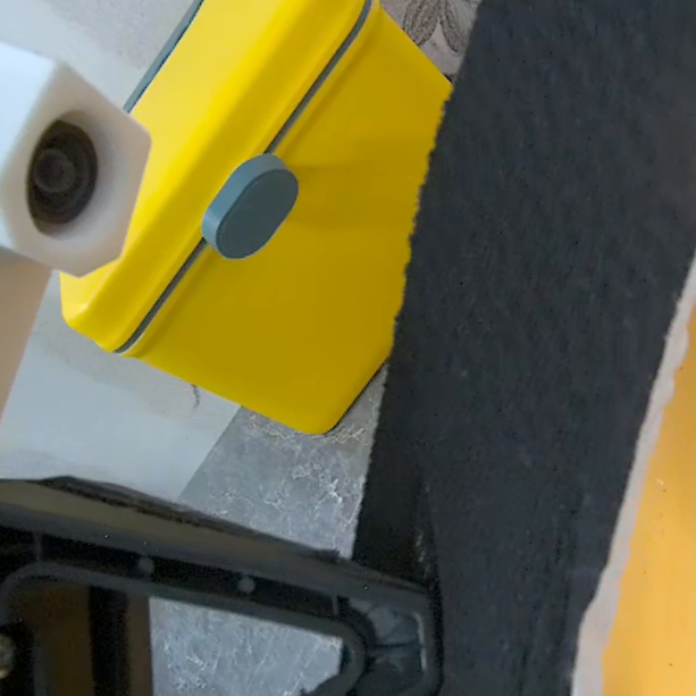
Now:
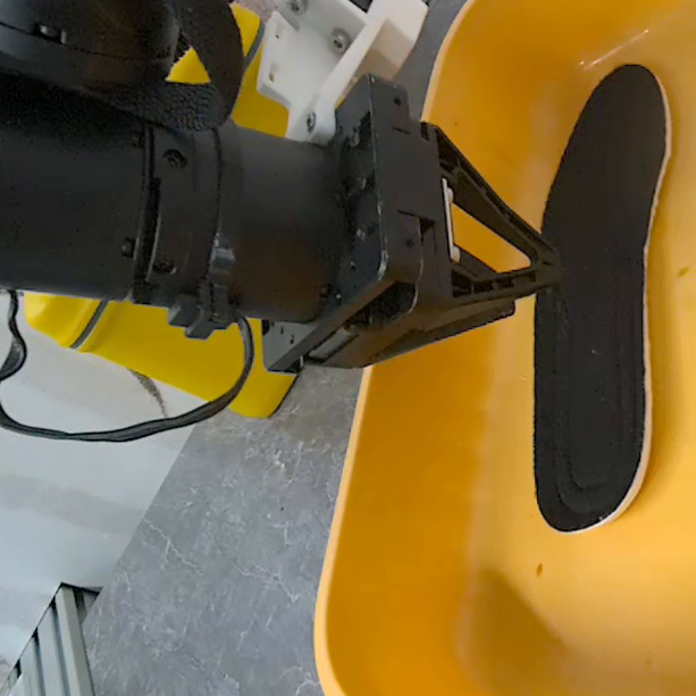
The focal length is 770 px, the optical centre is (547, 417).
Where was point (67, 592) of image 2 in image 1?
hidden
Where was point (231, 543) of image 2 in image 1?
hidden
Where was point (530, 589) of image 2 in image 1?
out of view
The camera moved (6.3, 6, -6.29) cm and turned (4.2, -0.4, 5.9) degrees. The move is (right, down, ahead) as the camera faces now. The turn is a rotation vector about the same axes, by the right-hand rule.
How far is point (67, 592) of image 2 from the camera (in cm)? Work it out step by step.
In image 1: hidden, so can't triangulate
Depth ≈ 67.8 cm
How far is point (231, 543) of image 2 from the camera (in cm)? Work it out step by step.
In image 1: hidden, so can't triangulate
Depth ≈ 51.6 cm
